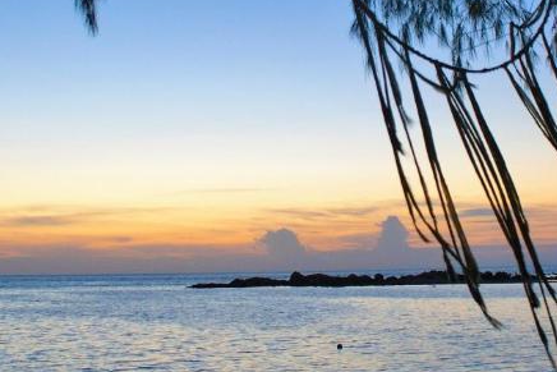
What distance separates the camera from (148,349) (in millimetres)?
29981

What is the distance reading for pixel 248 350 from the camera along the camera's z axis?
28.7 m

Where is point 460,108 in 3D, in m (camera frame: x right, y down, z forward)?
(0.31, -0.13, 1.47)

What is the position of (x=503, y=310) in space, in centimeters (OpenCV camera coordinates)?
(1483, 816, 5643)

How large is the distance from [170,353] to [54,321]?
2160 centimetres

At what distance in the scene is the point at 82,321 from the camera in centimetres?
4783

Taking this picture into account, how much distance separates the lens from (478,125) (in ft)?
4.78

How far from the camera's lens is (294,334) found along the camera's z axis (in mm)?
36411

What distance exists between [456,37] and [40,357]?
86.6ft

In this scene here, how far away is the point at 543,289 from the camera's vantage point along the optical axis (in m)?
1.33

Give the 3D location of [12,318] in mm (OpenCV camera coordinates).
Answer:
(-15919, 7947, 51150)

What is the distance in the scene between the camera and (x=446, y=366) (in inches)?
876

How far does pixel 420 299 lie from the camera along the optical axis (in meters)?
72.5

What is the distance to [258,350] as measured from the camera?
28653mm

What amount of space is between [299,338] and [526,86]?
3326 centimetres
